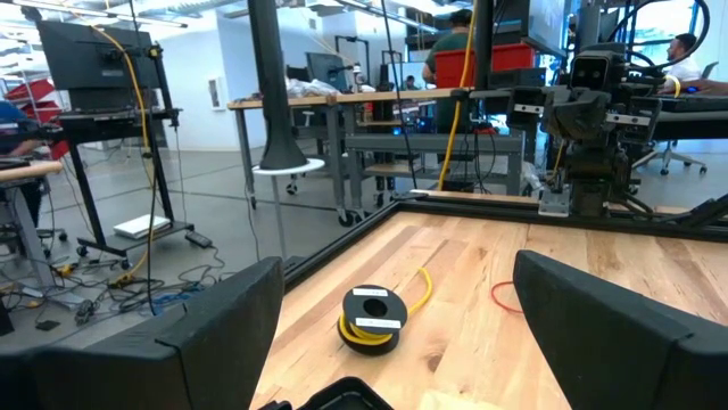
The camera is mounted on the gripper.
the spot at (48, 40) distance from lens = 2.02 meters
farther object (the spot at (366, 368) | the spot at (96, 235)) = The spot at (96, 235)
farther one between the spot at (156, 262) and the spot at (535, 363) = The spot at (156, 262)
